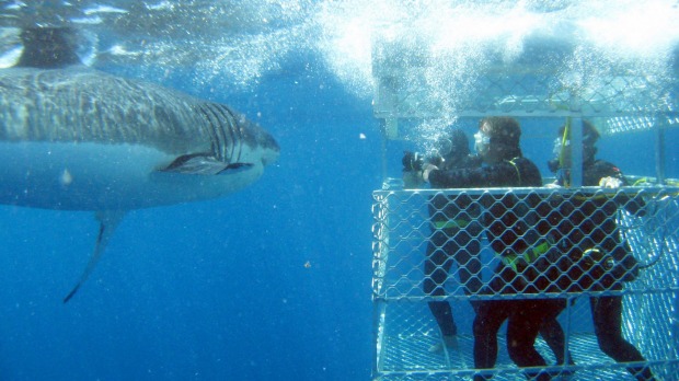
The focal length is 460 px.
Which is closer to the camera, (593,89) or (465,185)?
(465,185)

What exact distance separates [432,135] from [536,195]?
4038 millimetres

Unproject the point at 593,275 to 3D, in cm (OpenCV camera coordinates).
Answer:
(190, 63, 344)

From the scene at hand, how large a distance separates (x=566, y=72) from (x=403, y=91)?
4.76ft

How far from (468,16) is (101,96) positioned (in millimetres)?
4772

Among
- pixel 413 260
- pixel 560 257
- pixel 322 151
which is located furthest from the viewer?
pixel 322 151

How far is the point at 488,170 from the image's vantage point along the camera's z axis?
364 cm

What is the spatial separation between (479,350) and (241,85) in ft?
43.8

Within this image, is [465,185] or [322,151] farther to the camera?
[322,151]

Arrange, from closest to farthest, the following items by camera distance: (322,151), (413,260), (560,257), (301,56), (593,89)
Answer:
1. (560,257)
2. (593,89)
3. (413,260)
4. (301,56)
5. (322,151)

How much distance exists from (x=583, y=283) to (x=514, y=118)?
1.44 m

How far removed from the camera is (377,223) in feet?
9.20

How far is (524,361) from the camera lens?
3627mm

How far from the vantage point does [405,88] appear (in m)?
4.39

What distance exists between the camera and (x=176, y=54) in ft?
34.1

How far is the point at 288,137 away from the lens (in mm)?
28016

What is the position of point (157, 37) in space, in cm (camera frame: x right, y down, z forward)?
(-352, -295, 887)

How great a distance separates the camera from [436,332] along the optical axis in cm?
539

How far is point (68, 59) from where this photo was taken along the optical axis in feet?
20.7

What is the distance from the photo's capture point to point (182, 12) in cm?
743

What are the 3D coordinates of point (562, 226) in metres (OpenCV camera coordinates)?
(1.69, 0.27, 3.50)

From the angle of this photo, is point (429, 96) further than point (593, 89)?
No

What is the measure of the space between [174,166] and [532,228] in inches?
129
